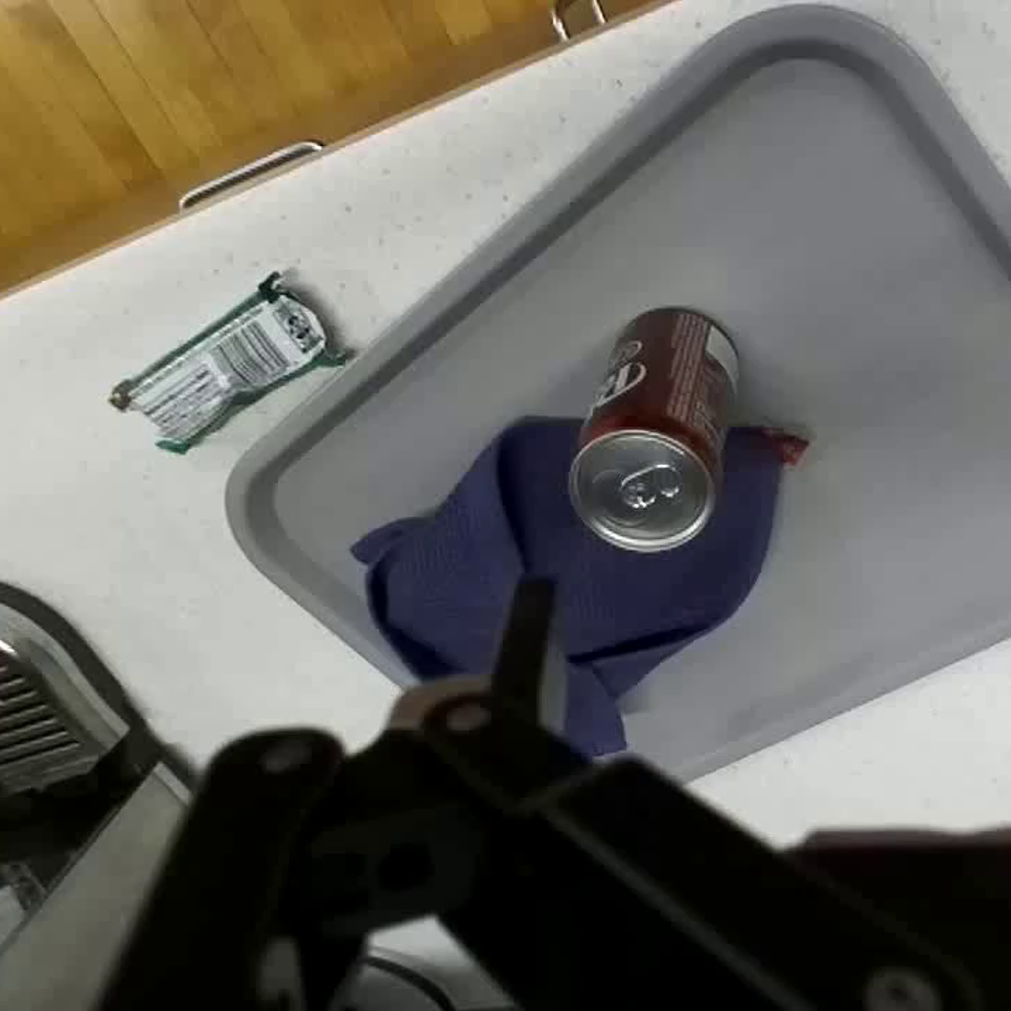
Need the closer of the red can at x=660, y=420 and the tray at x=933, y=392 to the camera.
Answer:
red can
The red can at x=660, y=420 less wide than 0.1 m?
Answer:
yes
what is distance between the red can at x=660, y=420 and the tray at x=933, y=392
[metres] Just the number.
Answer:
0.148
